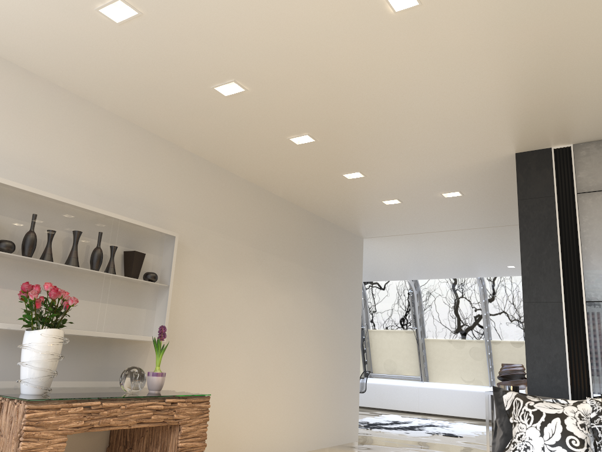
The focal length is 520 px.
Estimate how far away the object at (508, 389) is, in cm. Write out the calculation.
Edges: (499, 387), (518, 386)
True size ≈ 16.3 cm
Size in pixels = √((518 − 499)² + (387 − 386)²) = 19 px
Distance from the camera = focal length × true size / size in pixels = 520 × 16.3 / 19 = 446.1 cm
